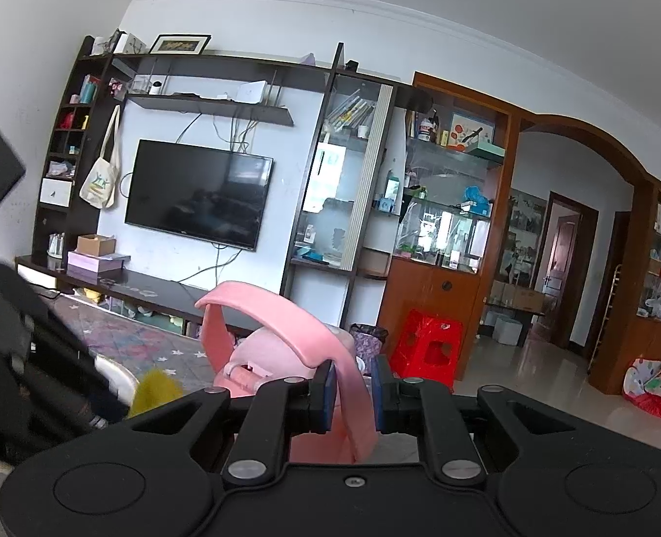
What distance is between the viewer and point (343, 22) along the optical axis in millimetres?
2231

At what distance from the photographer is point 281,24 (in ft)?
7.290

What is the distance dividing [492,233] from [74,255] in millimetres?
2973

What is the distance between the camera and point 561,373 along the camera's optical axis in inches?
119.67

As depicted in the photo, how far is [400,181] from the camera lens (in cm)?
226.7

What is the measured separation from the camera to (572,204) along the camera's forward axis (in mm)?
3916

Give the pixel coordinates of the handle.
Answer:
(350, 389)

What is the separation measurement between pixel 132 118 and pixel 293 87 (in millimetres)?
1230

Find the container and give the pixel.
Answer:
[262, 354]

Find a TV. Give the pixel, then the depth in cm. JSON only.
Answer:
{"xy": [199, 198], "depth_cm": 232.4}

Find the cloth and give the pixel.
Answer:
(155,389)

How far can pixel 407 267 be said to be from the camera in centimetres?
239.2

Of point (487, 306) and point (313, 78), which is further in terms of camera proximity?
point (487, 306)

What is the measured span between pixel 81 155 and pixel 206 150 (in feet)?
3.052

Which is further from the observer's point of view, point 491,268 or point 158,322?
point 491,268

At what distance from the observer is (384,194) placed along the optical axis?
2.210 metres

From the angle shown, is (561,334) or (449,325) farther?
(561,334)

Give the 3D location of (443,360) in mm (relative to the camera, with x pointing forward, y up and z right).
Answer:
(2150, -576, 702)

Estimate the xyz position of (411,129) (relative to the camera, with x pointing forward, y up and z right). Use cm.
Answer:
(234.0, 96.0, 54.5)

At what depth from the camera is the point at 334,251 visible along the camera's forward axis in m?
2.112

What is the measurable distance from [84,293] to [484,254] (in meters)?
2.809
